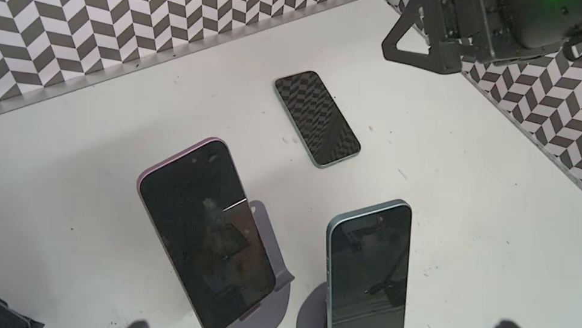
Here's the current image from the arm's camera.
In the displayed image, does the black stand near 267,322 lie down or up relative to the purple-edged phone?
Down.
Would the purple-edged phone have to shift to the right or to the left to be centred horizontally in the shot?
Right.
